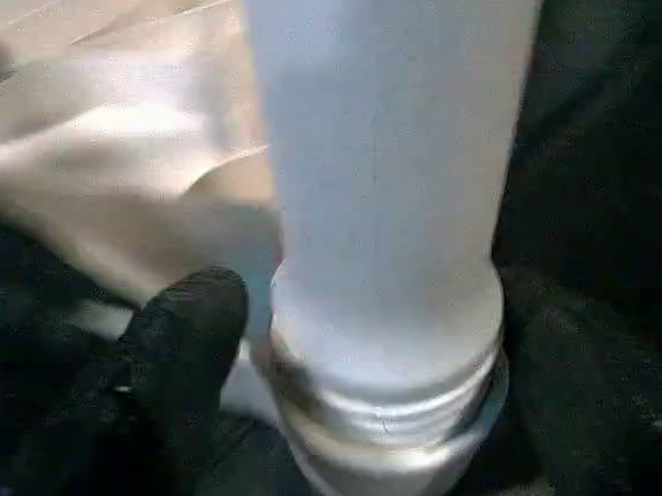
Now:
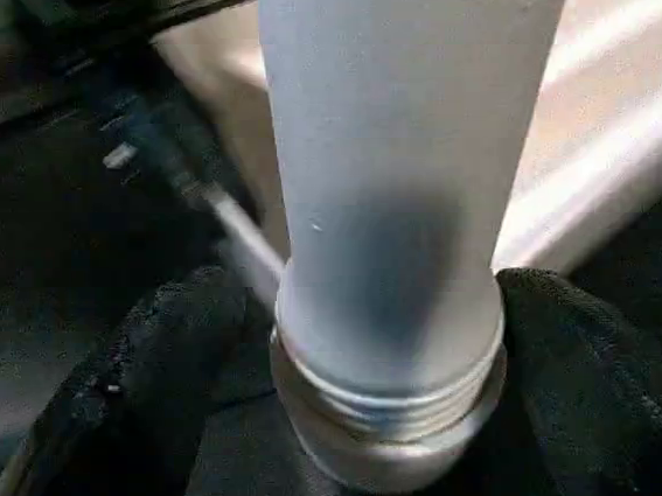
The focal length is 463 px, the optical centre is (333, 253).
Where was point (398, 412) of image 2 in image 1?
moved
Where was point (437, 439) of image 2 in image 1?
moved
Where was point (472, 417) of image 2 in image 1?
on the gripper
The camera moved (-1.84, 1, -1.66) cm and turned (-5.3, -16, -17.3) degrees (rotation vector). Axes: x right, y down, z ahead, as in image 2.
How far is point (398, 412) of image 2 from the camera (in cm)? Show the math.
In image 1: it moved, so can't triangulate
Depth by eye ≈ 8.2 cm
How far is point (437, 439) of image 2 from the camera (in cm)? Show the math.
In image 1: it moved, so can't triangulate
Depth by eye ≈ 8.6 cm
